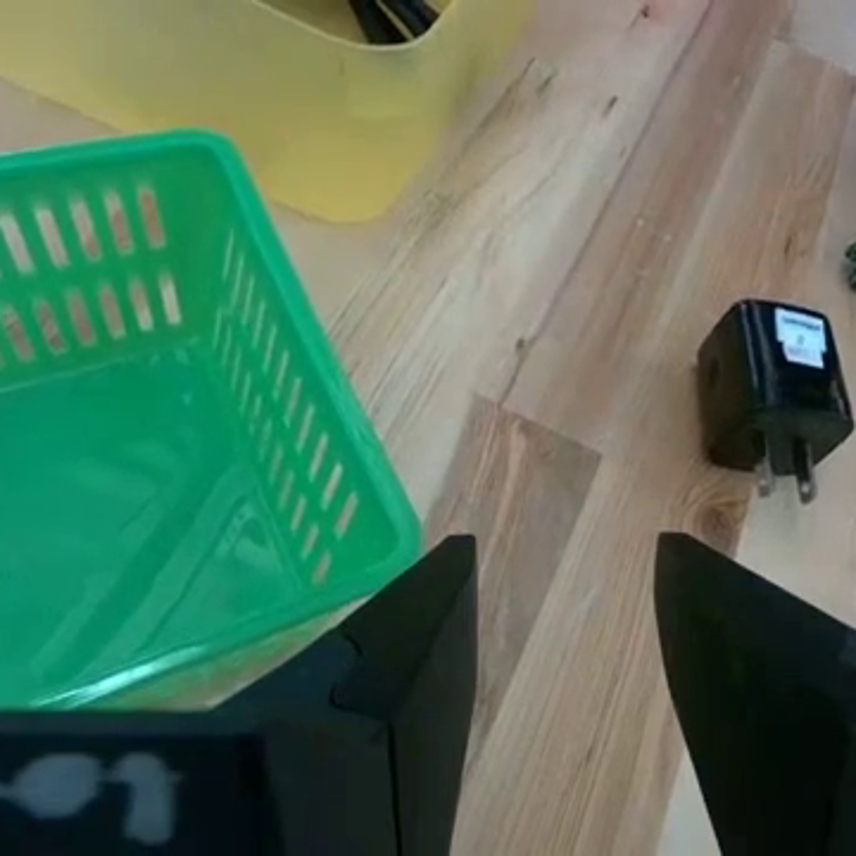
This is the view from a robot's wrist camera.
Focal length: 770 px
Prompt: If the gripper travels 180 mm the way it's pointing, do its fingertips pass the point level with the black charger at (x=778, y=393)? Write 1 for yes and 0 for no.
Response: 1

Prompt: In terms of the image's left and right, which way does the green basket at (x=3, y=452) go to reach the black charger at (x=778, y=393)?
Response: right

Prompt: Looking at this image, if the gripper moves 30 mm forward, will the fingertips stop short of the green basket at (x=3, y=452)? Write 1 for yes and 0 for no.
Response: 1

